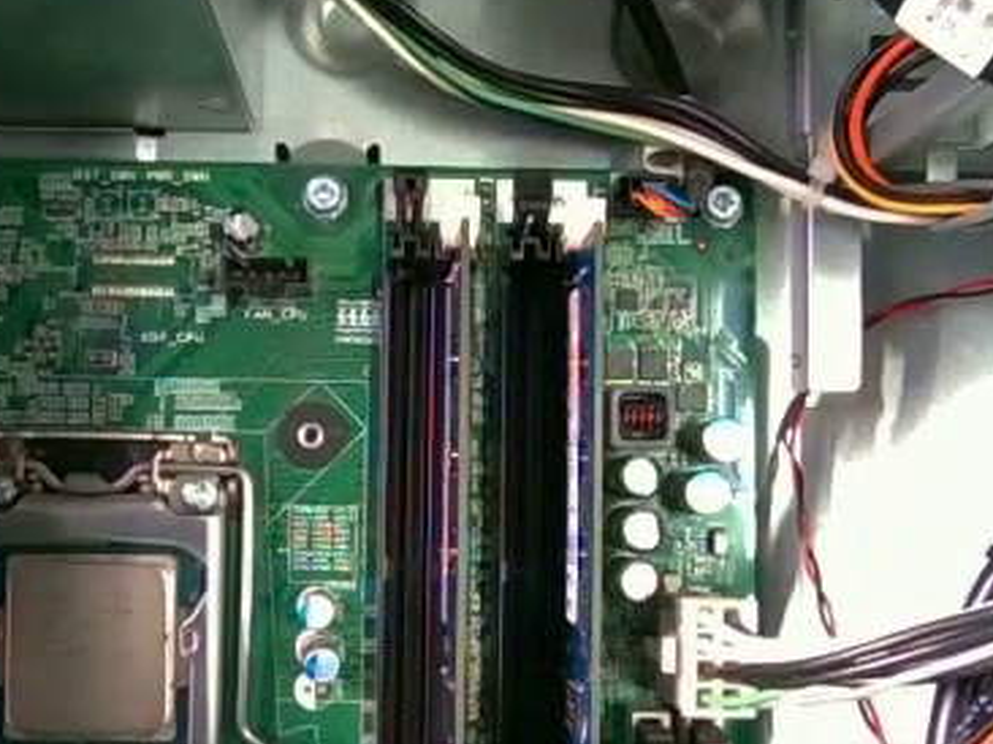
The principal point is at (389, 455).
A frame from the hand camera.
Report x, y, z in cm for the square metal processor socket, relative to the camera, with axes x right, y up, z backward. Answer: (-5.2, -2.9, -18.7)
